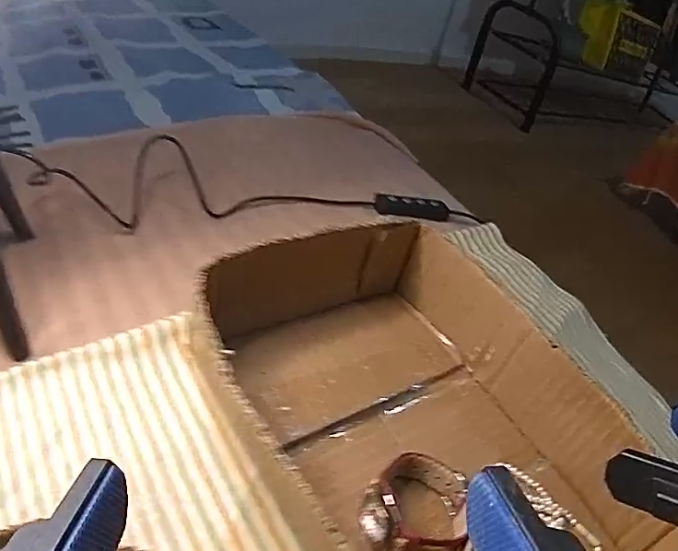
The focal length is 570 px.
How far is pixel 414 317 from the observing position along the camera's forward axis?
0.387 metres

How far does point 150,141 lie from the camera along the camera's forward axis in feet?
1.674

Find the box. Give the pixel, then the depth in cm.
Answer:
(309, 287), 35.3 cm

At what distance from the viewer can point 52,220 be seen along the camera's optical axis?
396 millimetres

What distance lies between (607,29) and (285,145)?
182.8 cm

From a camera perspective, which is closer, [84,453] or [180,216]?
[84,453]

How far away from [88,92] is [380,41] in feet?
5.049

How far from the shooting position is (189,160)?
0.496 m

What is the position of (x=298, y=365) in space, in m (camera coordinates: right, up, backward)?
(-0.024, -0.052, -0.330)

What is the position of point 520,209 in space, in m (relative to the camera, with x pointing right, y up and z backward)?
(0.439, 0.164, -1.327)

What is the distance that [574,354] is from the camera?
41.0 cm

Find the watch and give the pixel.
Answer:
[410,526]

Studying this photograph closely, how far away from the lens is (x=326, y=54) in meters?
1.864

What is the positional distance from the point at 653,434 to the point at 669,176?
1351 mm

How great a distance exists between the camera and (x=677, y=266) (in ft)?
4.471

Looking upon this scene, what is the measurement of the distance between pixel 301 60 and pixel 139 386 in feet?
5.570

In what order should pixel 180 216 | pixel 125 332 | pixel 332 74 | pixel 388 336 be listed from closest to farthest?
pixel 125 332 < pixel 388 336 < pixel 180 216 < pixel 332 74

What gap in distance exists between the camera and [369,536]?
24.8 centimetres

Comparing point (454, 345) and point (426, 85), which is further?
point (426, 85)
